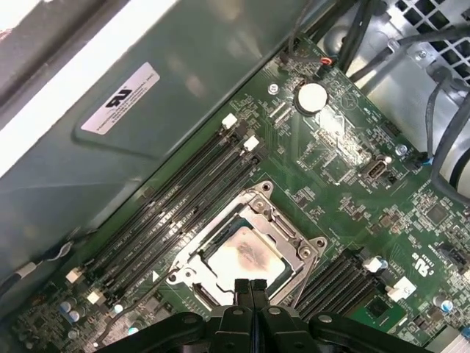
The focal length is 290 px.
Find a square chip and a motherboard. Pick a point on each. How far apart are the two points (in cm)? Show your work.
Square chip: at (438, 213), depth ≈ 20.7 cm
Motherboard: at (299, 191), depth ≈ 20.8 cm
Offset in the image plane ≈ 10.1 cm
Depth offset = 20.8 - 20.7 = 0.1 cm
Total distance = √(offset in the image plane² + depth offset²) = √(10.1² + 0.1²) = 10.1 cm
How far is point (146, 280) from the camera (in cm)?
21.0
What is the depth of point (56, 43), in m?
0.059
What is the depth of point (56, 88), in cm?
5.9
